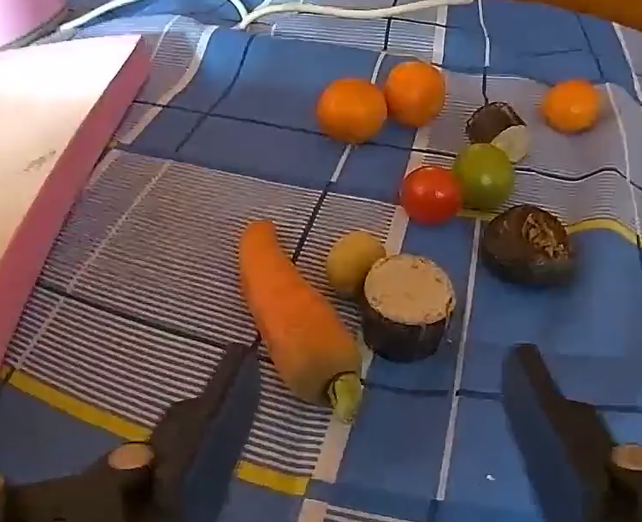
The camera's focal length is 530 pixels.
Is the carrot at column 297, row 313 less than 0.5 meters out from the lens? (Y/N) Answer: Y
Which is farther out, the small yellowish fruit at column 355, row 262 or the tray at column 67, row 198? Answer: the tray
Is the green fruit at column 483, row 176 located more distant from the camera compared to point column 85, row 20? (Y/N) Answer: N
